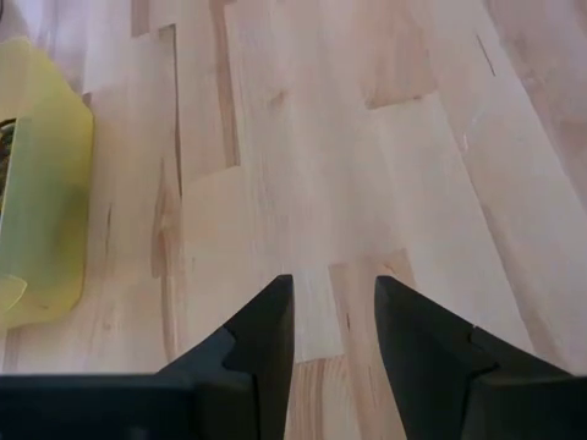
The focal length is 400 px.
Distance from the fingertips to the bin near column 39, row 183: 21.5 cm.
